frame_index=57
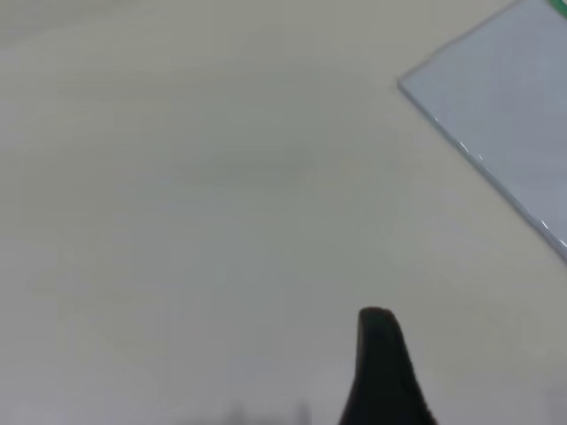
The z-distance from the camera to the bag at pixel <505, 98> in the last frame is 590 mm.
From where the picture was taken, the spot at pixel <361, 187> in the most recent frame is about 555 mm away.
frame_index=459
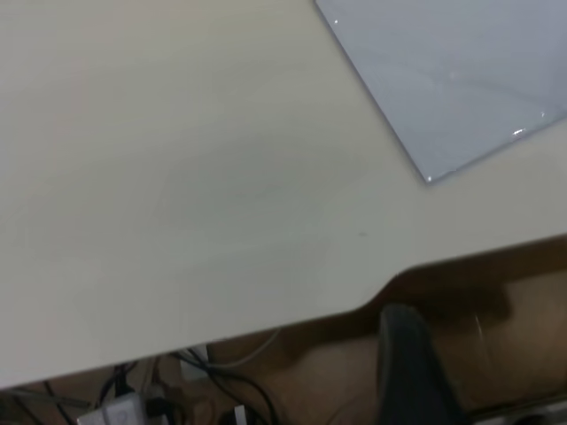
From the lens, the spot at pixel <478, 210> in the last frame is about 474 mm away.
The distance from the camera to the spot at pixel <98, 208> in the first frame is 540 mm.
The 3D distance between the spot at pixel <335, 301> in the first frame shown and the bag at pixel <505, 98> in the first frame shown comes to 291 mm.
